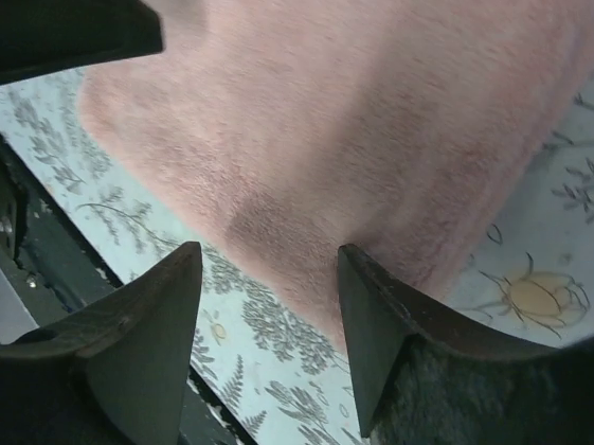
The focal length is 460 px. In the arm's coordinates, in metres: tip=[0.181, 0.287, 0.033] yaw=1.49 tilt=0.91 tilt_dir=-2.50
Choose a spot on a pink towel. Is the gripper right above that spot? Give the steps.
Pink towel: pixel (343, 110)
Going straight down, the gripper lands at: (314, 232)
Error right in the picture ≈ 0.009 m
Error up in the picture ≈ 0.044 m
Picture right, in the arm's axes = (cos(yaw), sin(yaw)) = (cos(1.49), sin(1.49)) = (0.081, 0.997)
Picture up, in the arm's axes = (-sin(yaw), cos(yaw)) = (-0.997, 0.081)
Move = error right × picture right + error up × picture up = 0.009 × (0.081, 0.997) + 0.044 × (-0.997, 0.081) = (-0.043, 0.013) m
New position = tip + move = (0.181, 0.287) + (-0.043, 0.013) = (0.138, 0.300) m
Length of the move = √((-0.043)² + 0.013²) = 0.045 m
Lined up (within 0.02 m)? 0.045 ≥ 0.02, so no
